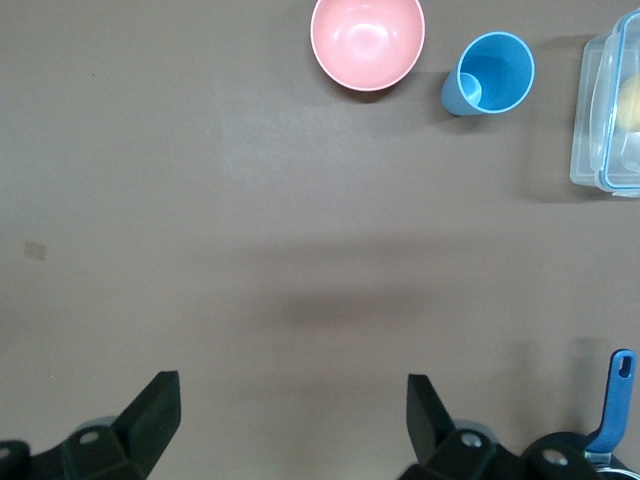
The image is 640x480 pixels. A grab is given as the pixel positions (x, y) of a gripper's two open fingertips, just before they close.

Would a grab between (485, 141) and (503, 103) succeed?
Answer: No

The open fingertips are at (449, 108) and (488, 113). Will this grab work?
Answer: No

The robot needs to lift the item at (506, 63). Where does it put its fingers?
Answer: [[446, 61], [477, 123]]

